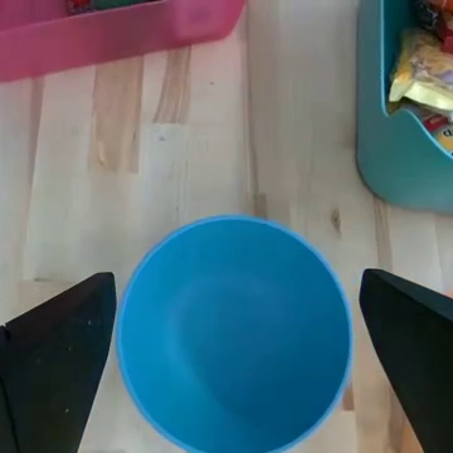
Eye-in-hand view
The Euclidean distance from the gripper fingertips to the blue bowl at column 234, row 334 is 8.6 inches.
